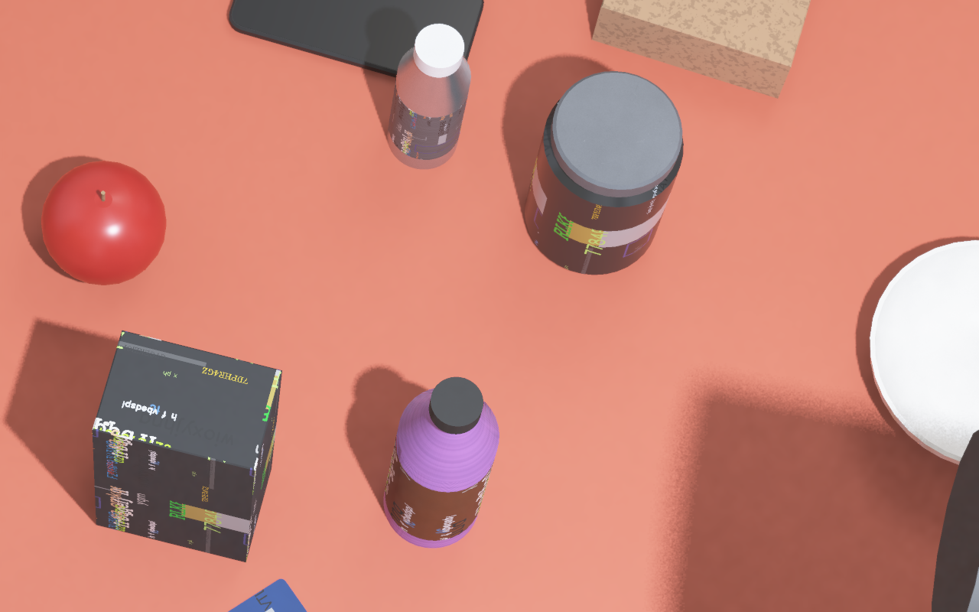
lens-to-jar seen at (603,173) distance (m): 1.9
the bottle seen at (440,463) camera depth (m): 1.9
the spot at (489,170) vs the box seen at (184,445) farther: spot at (489,170)
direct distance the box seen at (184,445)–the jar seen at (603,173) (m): 0.3
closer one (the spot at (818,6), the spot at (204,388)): spot at (204,388)
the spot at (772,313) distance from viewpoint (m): 2.1
